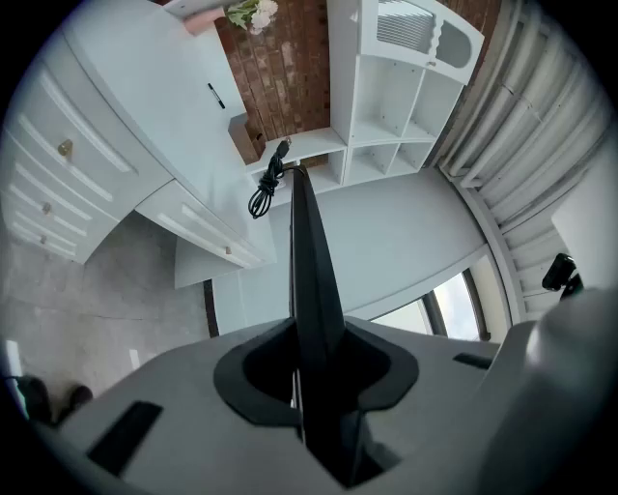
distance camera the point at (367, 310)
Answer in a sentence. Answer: The estimated depth of the point at (367, 310) from the camera is 91.9 cm.
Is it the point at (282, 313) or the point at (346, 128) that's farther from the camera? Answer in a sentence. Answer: From the camera's viewpoint, the farther of the point at (282, 313) and the point at (346, 128) is the point at (282, 313).
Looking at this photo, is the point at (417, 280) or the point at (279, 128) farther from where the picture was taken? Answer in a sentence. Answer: Ranking the point at (417, 280) and the point at (279, 128) by depth, the farther comes out as the point at (417, 280).
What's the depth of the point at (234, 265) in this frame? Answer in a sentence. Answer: From where the picture was taken, the point at (234, 265) is about 75.7 cm away.
